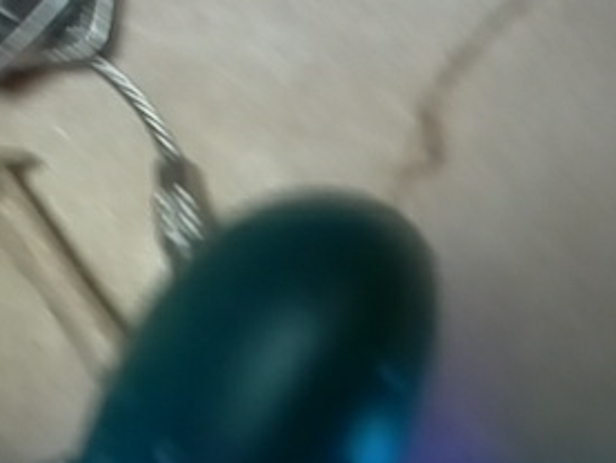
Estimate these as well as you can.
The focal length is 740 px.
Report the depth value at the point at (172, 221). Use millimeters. 75 millimeters
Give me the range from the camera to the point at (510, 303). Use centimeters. 7.5 centimeters
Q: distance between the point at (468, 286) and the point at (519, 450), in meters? 0.017 meters
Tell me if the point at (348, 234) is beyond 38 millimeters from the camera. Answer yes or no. Yes
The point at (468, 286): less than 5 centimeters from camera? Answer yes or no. No
